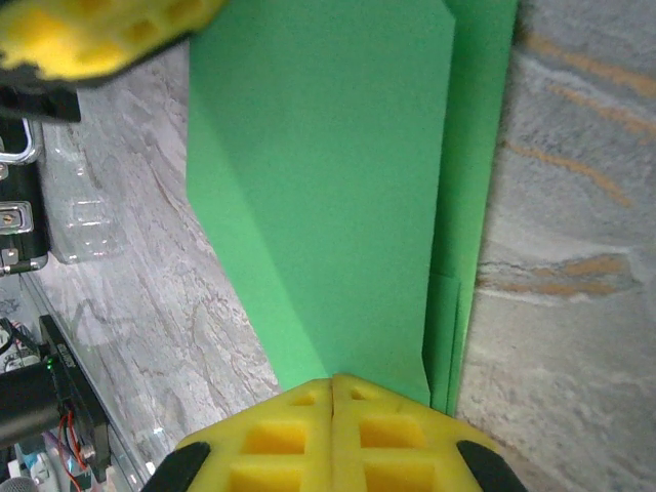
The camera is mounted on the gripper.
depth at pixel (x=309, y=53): 8.0 cm
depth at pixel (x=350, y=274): 8.3 cm
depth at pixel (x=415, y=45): 6.3 cm
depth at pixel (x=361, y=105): 7.2 cm
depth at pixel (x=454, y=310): 6.8 cm
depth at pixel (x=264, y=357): 12.1 cm
